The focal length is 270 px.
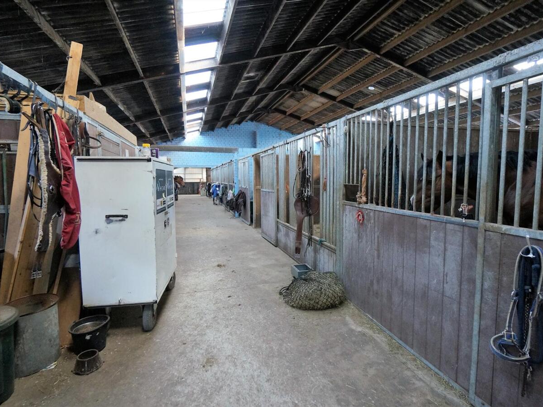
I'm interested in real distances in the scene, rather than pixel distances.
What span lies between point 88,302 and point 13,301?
1.59 ft

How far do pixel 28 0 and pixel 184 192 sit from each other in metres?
22.9

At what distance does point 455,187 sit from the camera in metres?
1.89

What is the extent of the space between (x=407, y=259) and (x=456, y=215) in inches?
20.7

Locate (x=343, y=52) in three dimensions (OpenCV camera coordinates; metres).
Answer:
(1.85, -3.84, 6.91)

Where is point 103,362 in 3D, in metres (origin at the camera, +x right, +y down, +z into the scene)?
(-1.30, 1.23, 2.18)

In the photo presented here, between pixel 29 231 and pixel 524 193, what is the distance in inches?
145

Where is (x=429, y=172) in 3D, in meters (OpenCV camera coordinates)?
(1.30, -0.25, 2.20)

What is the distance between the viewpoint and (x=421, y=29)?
16.3 feet

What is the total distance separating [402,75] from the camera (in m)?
7.09

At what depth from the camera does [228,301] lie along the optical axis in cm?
322

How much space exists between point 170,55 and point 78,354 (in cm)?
524

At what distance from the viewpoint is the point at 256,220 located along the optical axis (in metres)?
7.99

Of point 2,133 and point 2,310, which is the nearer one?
point 2,310

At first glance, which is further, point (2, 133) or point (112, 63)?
point (112, 63)

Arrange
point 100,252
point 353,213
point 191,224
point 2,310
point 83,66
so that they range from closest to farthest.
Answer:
1. point 2,310
2. point 100,252
3. point 353,213
4. point 83,66
5. point 191,224

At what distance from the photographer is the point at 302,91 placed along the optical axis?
1062 centimetres

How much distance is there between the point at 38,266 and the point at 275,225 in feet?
13.2

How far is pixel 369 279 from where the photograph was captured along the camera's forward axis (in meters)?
2.69

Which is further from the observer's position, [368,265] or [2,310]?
[368,265]

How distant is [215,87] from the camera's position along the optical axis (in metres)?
8.52

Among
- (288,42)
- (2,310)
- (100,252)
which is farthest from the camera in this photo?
(288,42)

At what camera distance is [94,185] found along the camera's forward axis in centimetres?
240
